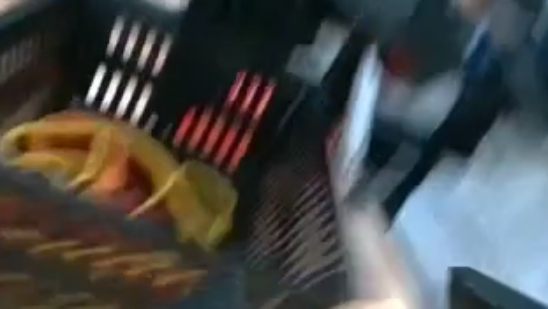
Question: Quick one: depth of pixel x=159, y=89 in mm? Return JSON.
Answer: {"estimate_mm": 251}

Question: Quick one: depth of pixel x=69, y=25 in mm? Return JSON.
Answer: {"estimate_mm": 232}

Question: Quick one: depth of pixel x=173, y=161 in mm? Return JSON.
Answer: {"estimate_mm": 235}

